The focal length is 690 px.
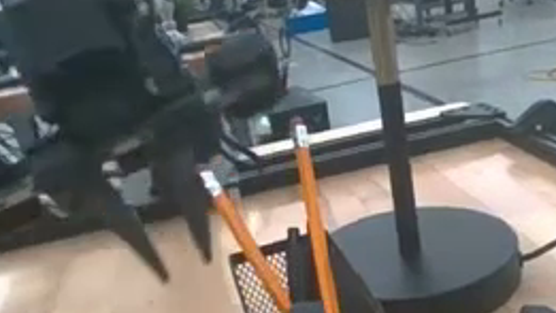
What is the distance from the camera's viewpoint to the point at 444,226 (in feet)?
1.70

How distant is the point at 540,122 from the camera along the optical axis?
770 millimetres

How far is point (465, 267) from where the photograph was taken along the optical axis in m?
0.45

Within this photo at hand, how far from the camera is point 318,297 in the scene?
0.34m

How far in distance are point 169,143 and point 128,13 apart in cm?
6.5

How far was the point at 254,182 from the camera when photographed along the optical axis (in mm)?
769

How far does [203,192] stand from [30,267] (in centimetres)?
36.5

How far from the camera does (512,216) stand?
22.33 inches

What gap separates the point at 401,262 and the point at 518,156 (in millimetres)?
304

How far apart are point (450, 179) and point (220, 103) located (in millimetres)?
368

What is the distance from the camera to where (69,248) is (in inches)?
27.75

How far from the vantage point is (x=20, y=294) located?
2.024 feet

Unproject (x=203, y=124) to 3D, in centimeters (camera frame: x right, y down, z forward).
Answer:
(-3.7, -1.6, 37.1)

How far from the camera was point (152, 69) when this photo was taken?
36.4 centimetres

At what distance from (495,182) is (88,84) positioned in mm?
432

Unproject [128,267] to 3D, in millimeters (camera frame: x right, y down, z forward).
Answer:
(-132, 101, 633)

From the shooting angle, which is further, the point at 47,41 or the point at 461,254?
the point at 461,254

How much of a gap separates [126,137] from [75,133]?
24 millimetres

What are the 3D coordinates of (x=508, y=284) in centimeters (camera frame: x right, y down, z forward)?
(15.4, 8.5, 44.4)
